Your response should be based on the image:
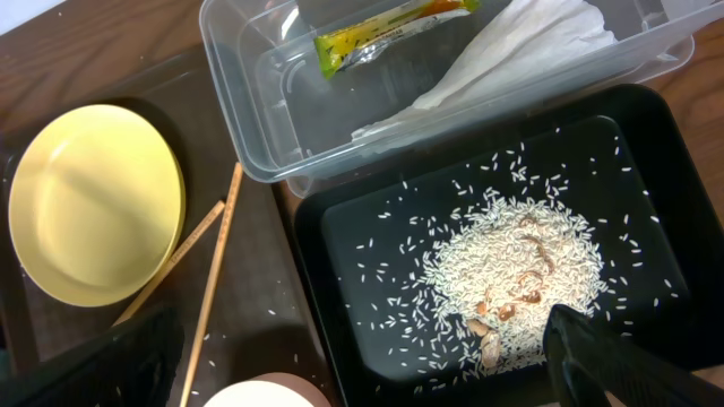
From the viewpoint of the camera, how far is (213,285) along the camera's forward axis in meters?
0.331

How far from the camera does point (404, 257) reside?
301 mm

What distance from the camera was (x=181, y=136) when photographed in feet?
1.134

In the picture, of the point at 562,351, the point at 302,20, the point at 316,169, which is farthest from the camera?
the point at 302,20

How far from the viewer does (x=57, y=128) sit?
35.5cm

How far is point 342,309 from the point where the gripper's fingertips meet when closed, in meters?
0.220

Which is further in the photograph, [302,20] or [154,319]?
[302,20]

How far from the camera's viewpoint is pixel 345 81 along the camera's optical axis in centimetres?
31.8

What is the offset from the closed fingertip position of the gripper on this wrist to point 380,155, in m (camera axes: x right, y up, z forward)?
(0.018, 0.072, 0.196)

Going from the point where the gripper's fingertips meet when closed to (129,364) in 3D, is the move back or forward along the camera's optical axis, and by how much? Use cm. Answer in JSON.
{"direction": "back", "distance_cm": 1.8}

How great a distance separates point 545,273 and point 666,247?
0.286 ft

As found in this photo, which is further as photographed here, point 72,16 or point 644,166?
point 72,16

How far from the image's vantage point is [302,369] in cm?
31.1

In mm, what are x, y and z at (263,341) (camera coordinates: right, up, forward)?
(-83, -122, 319)

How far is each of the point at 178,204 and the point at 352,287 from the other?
0.568 feet

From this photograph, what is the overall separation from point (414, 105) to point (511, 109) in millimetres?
72

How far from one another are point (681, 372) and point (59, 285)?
44.9 centimetres

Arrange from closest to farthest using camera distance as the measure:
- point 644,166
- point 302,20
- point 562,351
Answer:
point 562,351 → point 644,166 → point 302,20

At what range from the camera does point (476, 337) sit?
286 millimetres

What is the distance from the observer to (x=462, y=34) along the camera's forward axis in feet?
0.991

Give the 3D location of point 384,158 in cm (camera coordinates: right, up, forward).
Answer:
(2.1, 3.5, 30.1)

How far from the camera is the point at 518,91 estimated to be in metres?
0.245

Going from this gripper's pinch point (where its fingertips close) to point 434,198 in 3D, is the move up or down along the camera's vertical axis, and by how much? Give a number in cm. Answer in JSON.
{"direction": "up", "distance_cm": 3.8}

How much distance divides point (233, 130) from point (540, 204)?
0.230m

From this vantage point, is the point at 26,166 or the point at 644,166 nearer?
the point at 644,166

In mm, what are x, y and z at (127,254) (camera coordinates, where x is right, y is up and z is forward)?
(-221, -51, 348)

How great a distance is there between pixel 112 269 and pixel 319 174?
230 millimetres
